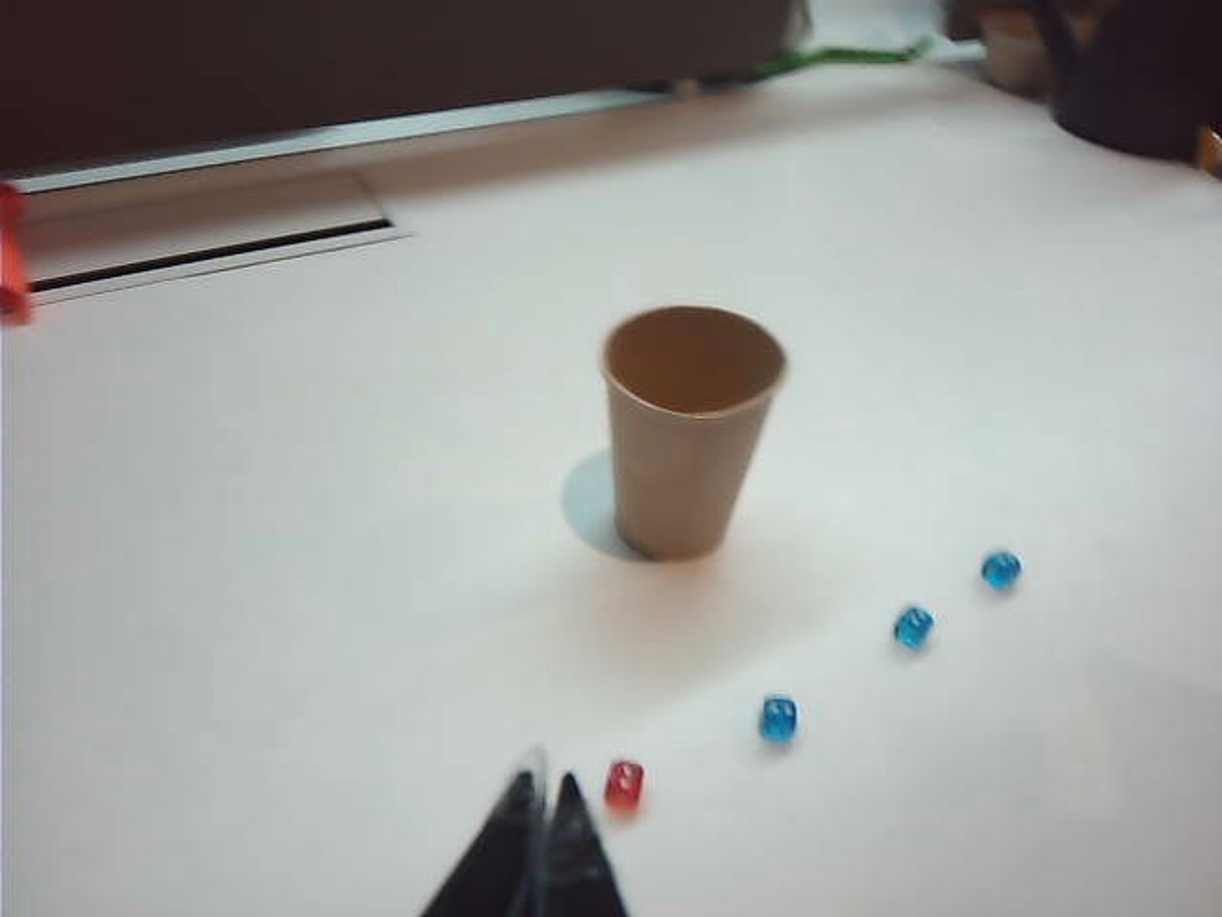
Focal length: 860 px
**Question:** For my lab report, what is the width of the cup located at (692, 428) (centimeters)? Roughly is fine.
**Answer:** 6

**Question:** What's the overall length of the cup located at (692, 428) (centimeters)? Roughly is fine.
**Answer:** 11

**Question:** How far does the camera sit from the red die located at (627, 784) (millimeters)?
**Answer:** 287

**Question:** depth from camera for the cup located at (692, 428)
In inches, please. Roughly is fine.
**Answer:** 12

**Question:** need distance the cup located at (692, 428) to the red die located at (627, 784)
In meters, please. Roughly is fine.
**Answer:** 0.12

